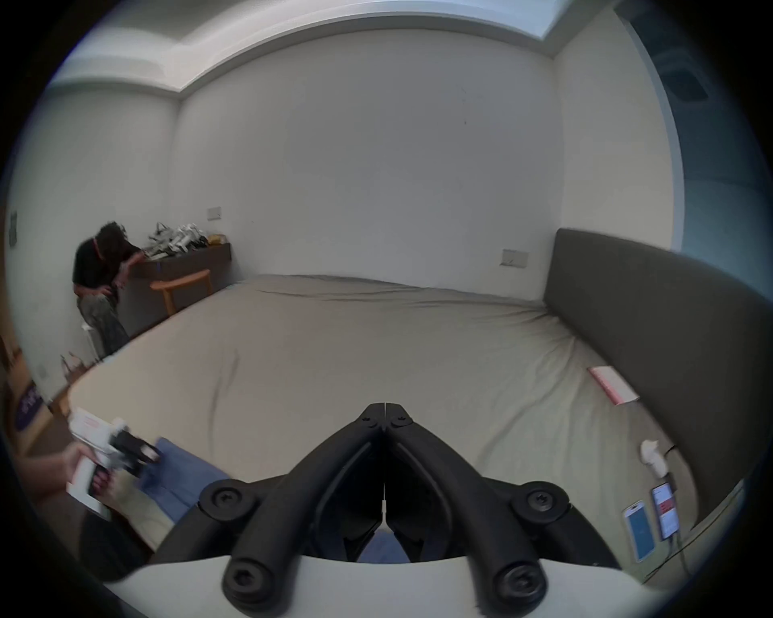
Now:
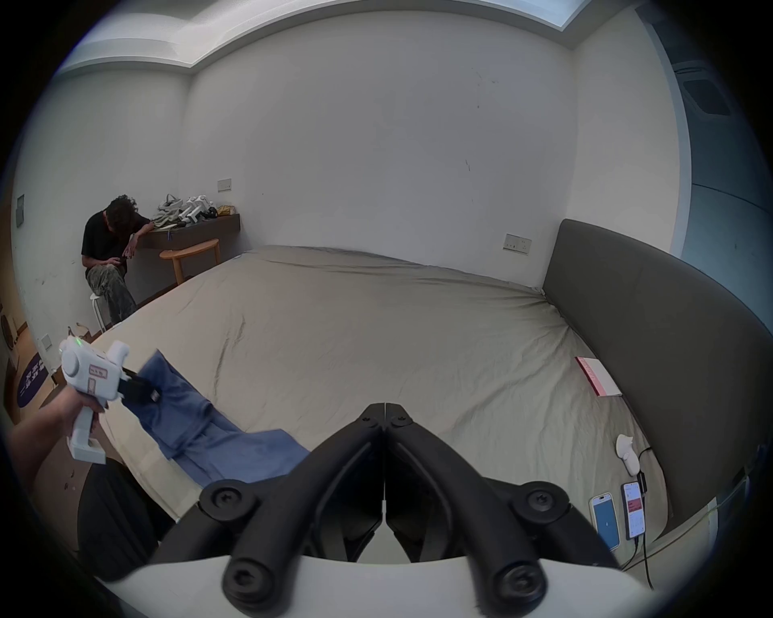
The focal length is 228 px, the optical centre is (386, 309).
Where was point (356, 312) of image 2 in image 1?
[356, 341]
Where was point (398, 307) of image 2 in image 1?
[401, 334]
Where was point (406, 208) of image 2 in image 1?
[399, 230]
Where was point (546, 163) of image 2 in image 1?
[537, 174]
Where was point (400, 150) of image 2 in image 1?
[391, 171]
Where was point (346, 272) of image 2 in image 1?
[342, 300]
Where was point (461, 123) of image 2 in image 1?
[450, 140]
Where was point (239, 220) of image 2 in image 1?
[230, 249]
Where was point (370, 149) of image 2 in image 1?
[360, 172]
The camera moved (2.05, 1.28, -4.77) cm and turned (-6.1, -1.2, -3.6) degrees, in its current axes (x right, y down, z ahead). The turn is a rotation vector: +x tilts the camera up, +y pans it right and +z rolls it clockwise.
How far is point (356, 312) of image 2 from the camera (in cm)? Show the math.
Match in image 1: (356, 341)
Lens distortion: small
With the camera's turn undone = (356, 341) rotated by (6.1, 1.2, 3.6) degrees = (360, 315)
Shift in x = 360 - 356 = 4 px, too small to triangulate
Depth: about 82.7 cm
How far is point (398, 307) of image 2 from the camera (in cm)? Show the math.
Match in image 1: (401, 334)
Lens distortion: small
With the camera's turn undone = (401, 334) rotated by (6.1, 1.2, 3.6) degrees = (405, 311)
Shift in x = 405 - 398 = 7 px, too small to triangulate
Depth: about 88.5 cm
